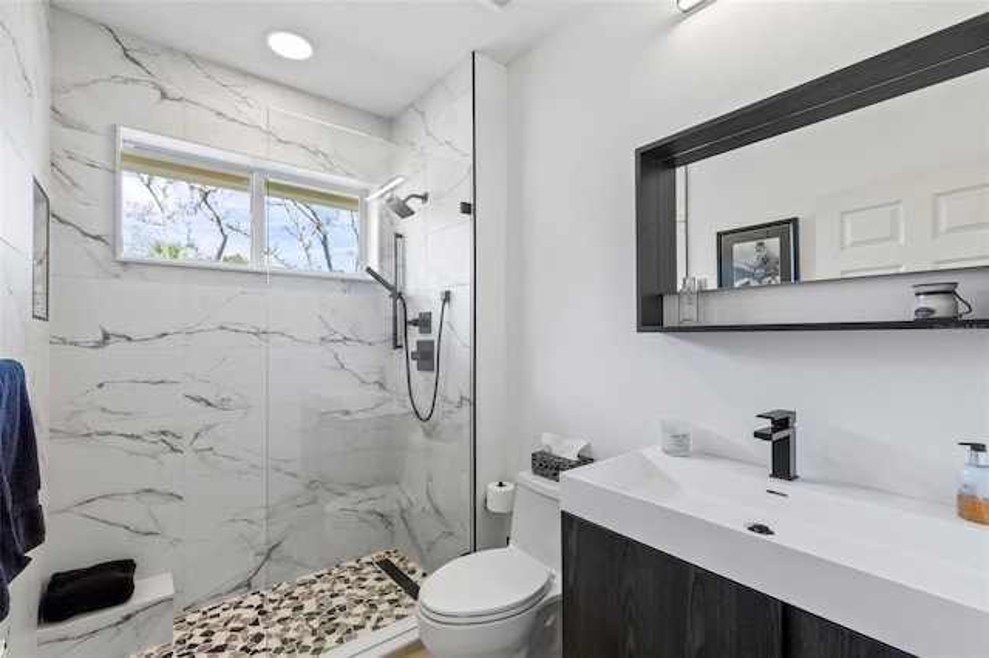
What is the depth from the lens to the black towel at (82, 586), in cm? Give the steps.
Edge pixels: (40, 601), (134, 580)
Real size across the line of sight ≈ 37.6 cm
Apparent size = √((134 - 40)² + (601 - 580)²) = 96 px
Focal length ≈ 450 px
Distance = focal length × real size / apparent size = 450 × 37.6 / 96 = 176.2 cm
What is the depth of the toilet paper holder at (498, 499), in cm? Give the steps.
Edge pixels: (500, 480), (500, 514)
Real size across the line of sight ≈ 15.1 cm
Apparent size = 514 - 480 = 34 px
Distance = focal length × real size / apparent size = 450 × 15.1 / 34 = 199.9 cm
